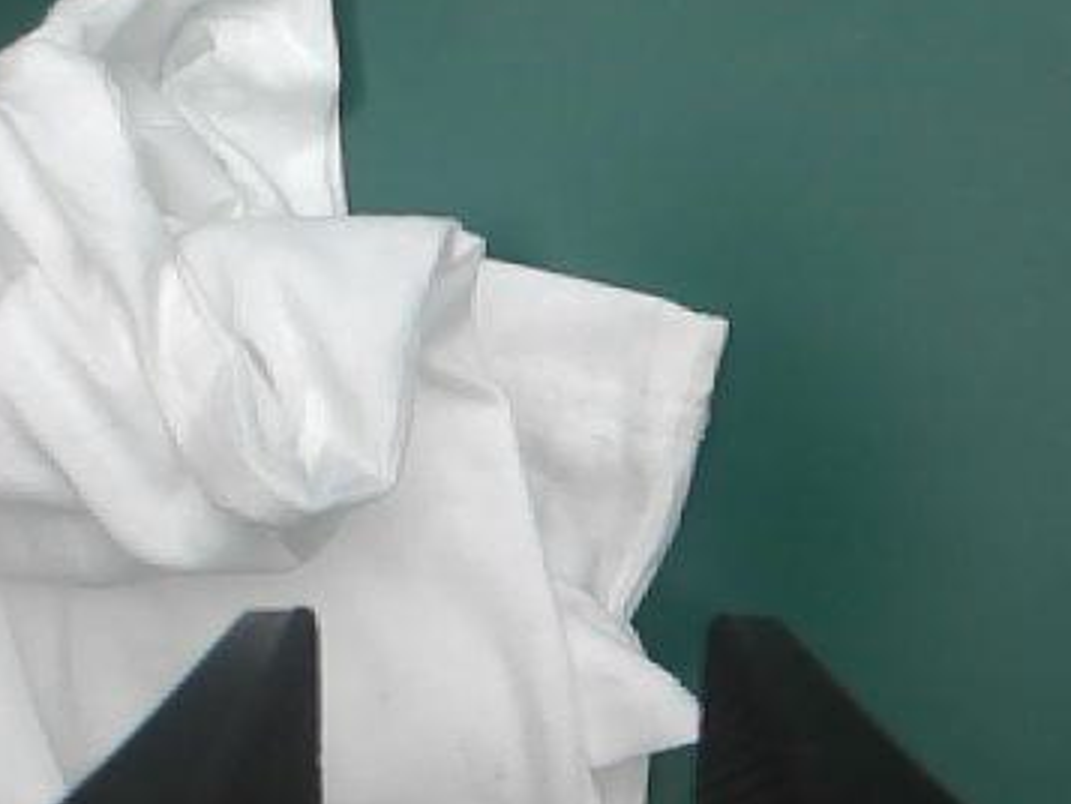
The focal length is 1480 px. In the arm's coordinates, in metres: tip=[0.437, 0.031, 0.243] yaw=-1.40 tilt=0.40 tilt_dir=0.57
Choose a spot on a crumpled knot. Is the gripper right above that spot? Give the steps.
Crumpled knot: pixel (211, 280)
Where the gripper would land: (629, 513)
Offset right in the picture ≈ -0.065 m
Offset up in the picture ≈ 0.040 m
Picture right, in the arm's axes = (cos(yaw), sin(yaw)) = (cos(-1.40), sin(-1.40)) = (0.170, -0.985)
Picture up, in the arm's axes = (-sin(yaw), cos(yaw)) = (0.985, 0.170)
Move = offset right × picture right + offset up × picture up = -0.065 × (0.170, -0.985) + 0.040 × (0.985, 0.170) = (0.028, 0.071) m
Goal = tip + move = (0.437, 0.031) + (0.028, 0.071) = (0.465, 0.102) m
Length of the move = √(0.028² + 0.071²) = 0.076 m
Lined up (within 0.02 m)? 0.076 ≥ 0.02, so no
